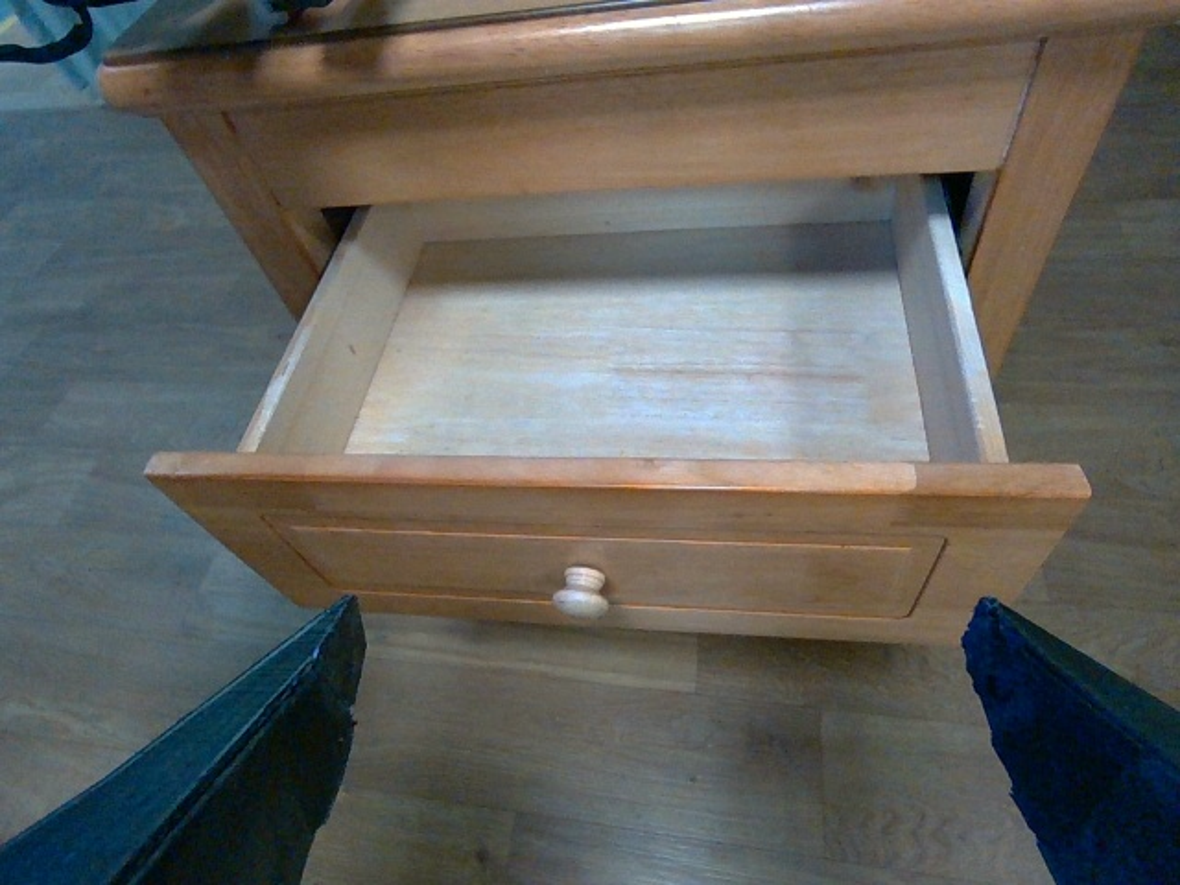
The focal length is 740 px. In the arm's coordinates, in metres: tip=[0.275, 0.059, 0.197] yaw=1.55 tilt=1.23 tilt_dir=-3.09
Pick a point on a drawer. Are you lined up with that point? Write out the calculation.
Drawer: pixel (609, 476)
Going straight down, the gripper lands: below the picture
Gap right in the picture ≈ -0.025 m
Gap up in the picture ≈ 0.127 m
Picture right, in the arm's axes = (cos(yaw), sin(yaw)) = (cos(1.55), sin(1.55)) = (0.021, 1.000)
Picture up, in the arm's axes = (-sin(yaw), cos(yaw)) = (-1.000, 0.021)
Move = gap right * picture right + gap up * picture up = -0.025 * (0.021, 1.000) + 0.127 * (-1.000, 0.021) = (-0.128, -0.022) m
New position = tip + move = (0.275, 0.059) + (-0.128, -0.022) = (0.147, 0.037) m
Length of the move = sqrt((-0.128)^2 + (-0.022)^2) = 0.130 m
Lined up (within 0.02 m)? 0.130 >= 0.02, so no
